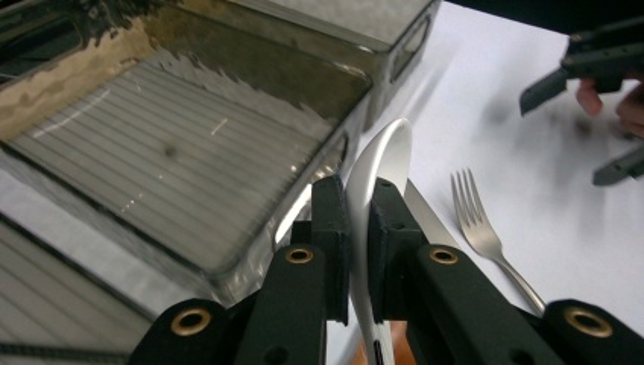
the point at (225,277) z-depth (centimetres): 13.3
the point at (225,277) / the point at (23,190) distance (centimetres): 19.8
the point at (550,266) depth value (centimetres): 22.4
distance from camera to the point at (430,231) (centimetres): 22.8
Euclidean the point at (632,206)–the point at (550,266) (centimetres): 10.3
the point at (556,107) camera range (centimetres): 32.6
